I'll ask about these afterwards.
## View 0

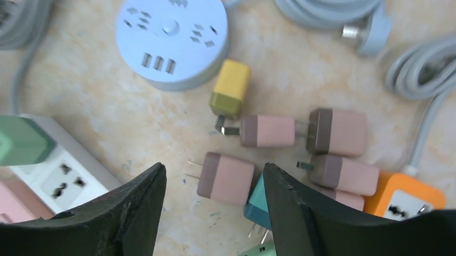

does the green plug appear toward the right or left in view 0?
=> left
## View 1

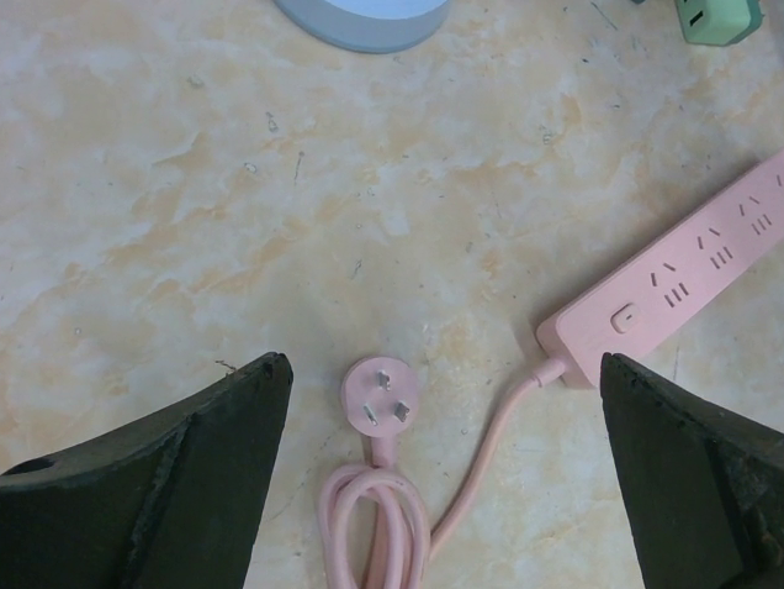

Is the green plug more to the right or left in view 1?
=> right
